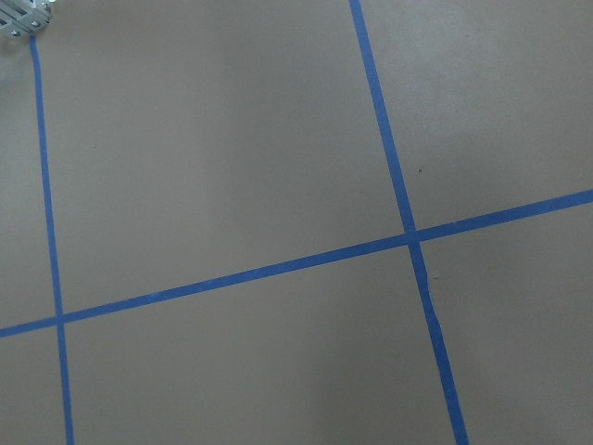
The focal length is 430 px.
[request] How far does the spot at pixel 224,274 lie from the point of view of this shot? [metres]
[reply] Approximately 0.426 metres.
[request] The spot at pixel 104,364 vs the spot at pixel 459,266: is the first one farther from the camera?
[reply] Yes.
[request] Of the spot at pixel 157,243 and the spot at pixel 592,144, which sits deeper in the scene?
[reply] The spot at pixel 157,243.
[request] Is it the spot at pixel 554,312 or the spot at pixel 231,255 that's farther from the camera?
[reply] The spot at pixel 231,255.
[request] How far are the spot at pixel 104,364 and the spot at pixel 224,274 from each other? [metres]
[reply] Approximately 0.168 metres.
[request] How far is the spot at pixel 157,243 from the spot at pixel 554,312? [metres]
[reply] Approximately 0.374 metres.
